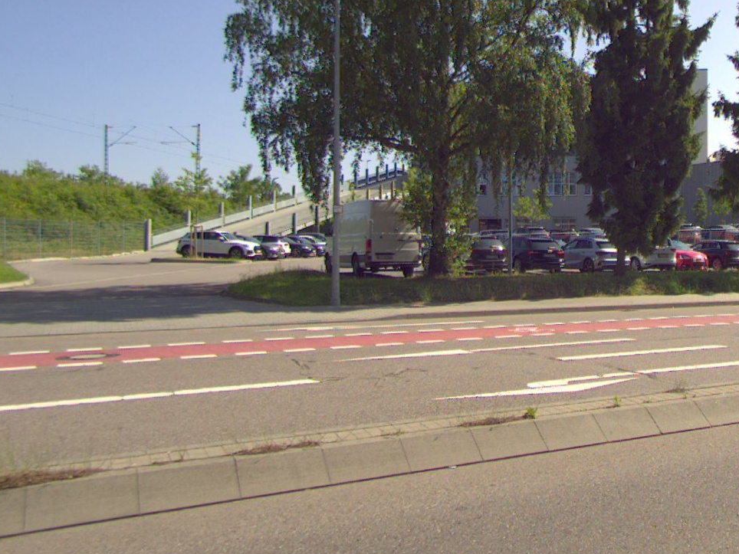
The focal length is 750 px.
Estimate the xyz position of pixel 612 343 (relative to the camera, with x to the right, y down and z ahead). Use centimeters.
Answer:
(339, 91, 1022)

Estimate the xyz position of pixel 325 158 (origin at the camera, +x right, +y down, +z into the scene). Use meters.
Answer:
(-1.21, -3.28, 22.16)

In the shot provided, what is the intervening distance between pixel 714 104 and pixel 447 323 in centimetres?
2042

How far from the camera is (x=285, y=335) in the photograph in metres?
12.7

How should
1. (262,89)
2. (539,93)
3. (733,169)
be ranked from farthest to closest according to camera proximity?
(733,169) → (262,89) → (539,93)

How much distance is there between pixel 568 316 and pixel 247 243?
3125 centimetres

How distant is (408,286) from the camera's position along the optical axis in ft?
68.4

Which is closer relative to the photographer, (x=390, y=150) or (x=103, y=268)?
(x=390, y=150)

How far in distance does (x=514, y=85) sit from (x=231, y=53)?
10.2m

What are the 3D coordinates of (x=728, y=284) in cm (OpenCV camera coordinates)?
(1220, 31, 2414)

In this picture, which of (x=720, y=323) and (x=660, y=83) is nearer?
(x=720, y=323)

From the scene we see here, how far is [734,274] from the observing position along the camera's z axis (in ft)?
82.0

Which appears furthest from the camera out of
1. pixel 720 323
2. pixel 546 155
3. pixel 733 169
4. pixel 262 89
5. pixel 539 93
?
pixel 733 169

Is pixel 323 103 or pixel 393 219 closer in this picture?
pixel 323 103

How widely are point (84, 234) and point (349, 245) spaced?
1380 inches

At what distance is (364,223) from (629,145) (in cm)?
892

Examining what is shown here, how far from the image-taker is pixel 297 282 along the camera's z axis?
21.7 meters

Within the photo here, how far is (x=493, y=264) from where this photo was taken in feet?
88.2

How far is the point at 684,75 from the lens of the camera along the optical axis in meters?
22.6

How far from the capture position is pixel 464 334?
40.1ft

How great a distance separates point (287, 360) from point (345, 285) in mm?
11200

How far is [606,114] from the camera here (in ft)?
78.2

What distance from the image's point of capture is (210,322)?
15.8 meters
